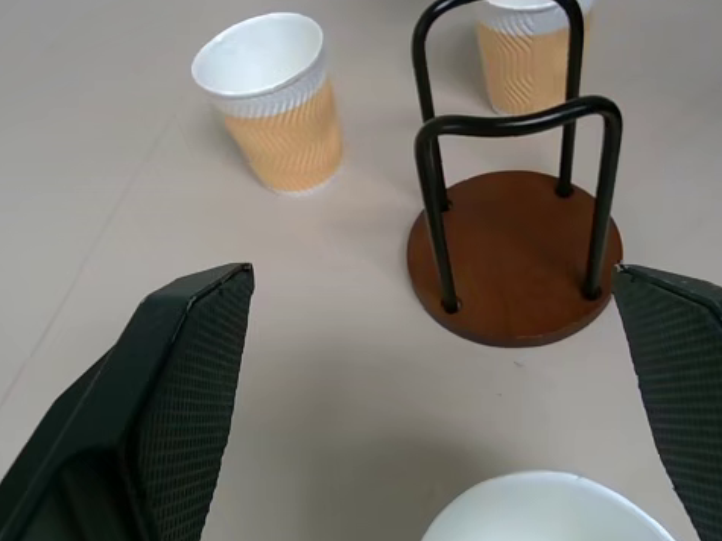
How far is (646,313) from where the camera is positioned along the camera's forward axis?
3.65 inches

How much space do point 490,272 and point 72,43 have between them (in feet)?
1.473

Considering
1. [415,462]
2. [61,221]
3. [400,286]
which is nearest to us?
[415,462]

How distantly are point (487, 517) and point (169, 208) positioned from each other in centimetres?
27.7

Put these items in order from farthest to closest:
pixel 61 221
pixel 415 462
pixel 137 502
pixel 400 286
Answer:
pixel 61 221 → pixel 400 286 → pixel 415 462 → pixel 137 502

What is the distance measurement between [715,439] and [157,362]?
0.225 feet

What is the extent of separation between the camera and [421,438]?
0.841ft

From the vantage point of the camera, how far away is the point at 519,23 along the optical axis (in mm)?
298

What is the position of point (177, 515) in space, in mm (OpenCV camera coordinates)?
(-22, 29, 71)

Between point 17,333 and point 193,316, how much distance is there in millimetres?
313

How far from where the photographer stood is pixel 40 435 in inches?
2.43

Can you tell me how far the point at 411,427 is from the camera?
260 millimetres

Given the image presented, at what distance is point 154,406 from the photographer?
6.5 cm

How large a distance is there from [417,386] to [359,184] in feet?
0.437

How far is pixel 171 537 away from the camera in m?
0.070

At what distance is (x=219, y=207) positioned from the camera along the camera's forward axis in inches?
14.38

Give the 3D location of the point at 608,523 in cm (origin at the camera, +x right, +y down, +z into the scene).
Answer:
(6.5, 6.7, 16.0)

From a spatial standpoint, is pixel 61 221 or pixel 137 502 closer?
pixel 137 502

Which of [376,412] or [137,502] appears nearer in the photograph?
[137,502]

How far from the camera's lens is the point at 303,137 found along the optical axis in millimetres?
325

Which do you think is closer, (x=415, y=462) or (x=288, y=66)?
(x=415, y=462)

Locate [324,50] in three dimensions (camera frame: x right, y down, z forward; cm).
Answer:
(-1.9, -11.6, 31.0)

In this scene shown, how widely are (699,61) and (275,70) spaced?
0.259 m
